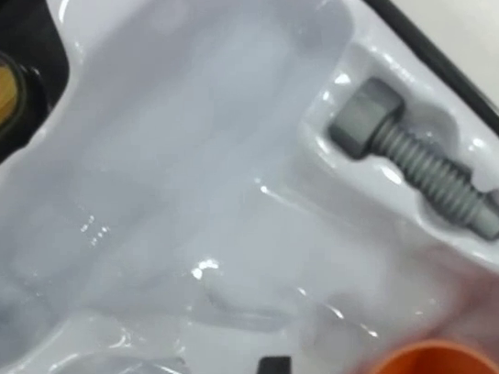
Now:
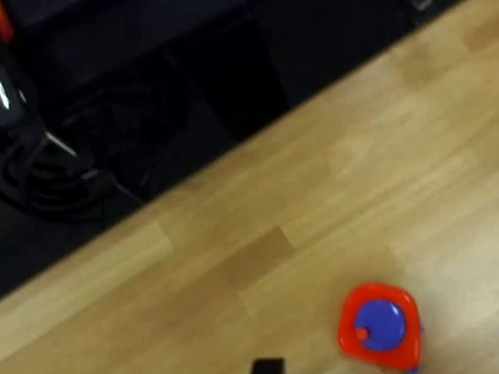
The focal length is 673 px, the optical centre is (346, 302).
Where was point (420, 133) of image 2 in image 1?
out of view
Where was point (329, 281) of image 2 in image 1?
out of view
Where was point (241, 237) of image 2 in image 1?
out of view
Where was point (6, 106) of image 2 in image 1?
out of view
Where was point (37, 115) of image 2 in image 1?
out of view
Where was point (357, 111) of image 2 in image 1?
out of view
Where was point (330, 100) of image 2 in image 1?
out of view
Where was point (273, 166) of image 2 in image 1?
out of view
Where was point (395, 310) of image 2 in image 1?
out of view
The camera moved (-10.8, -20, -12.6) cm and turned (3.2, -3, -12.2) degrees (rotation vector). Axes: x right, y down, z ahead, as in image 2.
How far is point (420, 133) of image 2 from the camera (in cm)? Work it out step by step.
Same point in image 1: out of view, so can't triangulate
Depth: about 48.1 cm
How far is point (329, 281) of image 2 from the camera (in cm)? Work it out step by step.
Same point in image 1: out of view, so can't triangulate
Depth: about 48.1 cm
